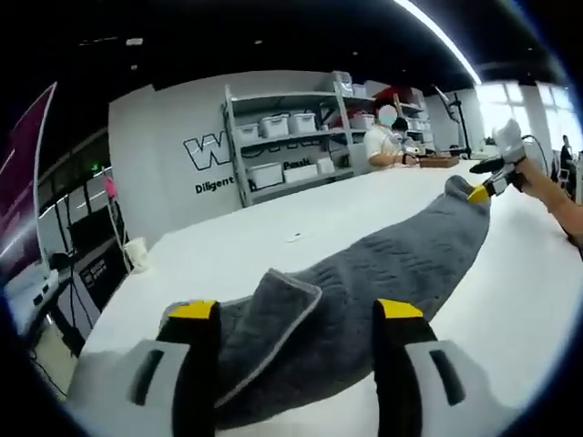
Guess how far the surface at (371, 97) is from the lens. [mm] 2558 mm
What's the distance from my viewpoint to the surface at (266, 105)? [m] 2.234 m
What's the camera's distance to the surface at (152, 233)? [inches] 76.1 in
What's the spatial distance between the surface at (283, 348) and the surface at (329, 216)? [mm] 402 mm
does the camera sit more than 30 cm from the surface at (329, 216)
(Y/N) Y
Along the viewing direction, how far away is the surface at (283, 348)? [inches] 5.4 in
